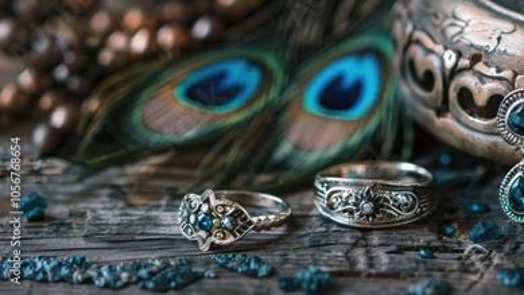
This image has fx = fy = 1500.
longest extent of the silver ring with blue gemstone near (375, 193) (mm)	22
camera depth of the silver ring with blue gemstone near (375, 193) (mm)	275
